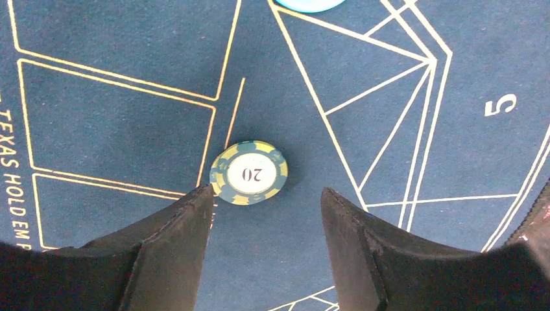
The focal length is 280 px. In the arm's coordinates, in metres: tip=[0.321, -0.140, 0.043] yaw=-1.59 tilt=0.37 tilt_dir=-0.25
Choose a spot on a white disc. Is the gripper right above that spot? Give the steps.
White disc: pixel (253, 170)
Going straight down, the gripper lands at: (263, 177)
Gap right in the picture ≈ -0.005 m
Gap up in the picture ≈ 0.005 m
Picture right, in the arm's axes = (cos(yaw), sin(yaw)) = (cos(-1.59), sin(-1.59)) = (-0.019, -1.000)
Picture up, in the arm's axes = (-sin(yaw), cos(yaw)) = (1.000, -0.019)
Move = gap right × picture right + gap up × picture up = -0.005 × (-0.019, -1.000) + 0.005 × (1.000, -0.019) = (0.005, 0.005) m
New position = tip + move = (0.321, -0.140) + (0.005, 0.005) = (0.326, -0.135) m
Distance to move = √(0.005² + 0.005²) = 0.007 m
Lined up (within 0.02 m)? 0.007 < 0.02, so yes
